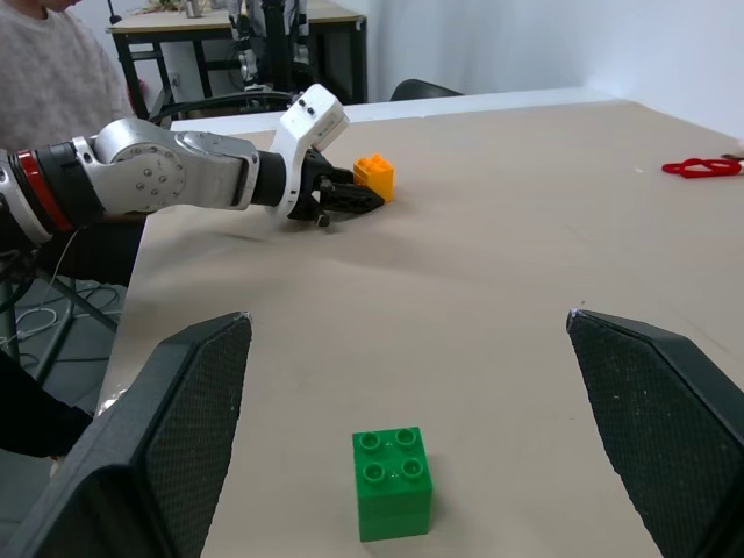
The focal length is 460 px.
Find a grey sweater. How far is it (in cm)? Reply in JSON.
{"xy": [45, 81], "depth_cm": 92.4}
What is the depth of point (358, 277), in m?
0.367
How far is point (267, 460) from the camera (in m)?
0.231
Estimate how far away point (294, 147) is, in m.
0.396
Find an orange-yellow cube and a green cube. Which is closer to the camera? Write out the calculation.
Orange-yellow cube: at (374, 177), depth ~ 46.1 cm
Green cube: at (393, 480), depth ~ 18.5 cm
Comparison: 18.5 < 46.1
Closer: green cube
